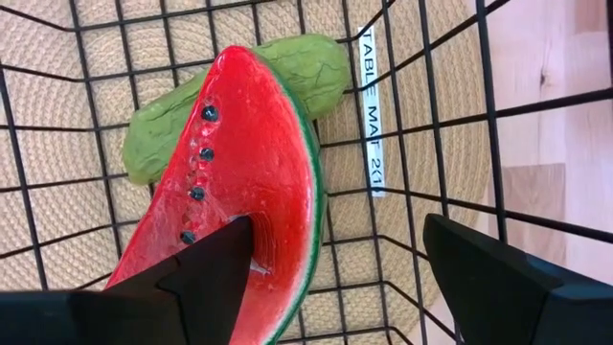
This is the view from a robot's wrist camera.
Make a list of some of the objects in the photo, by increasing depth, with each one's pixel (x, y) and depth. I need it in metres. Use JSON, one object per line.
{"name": "green plastic cucumber", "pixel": [314, 67], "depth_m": 0.137}
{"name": "round woven table mat", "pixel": [70, 220], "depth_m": 0.185}
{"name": "black wire basket", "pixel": [405, 317], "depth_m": 0.189}

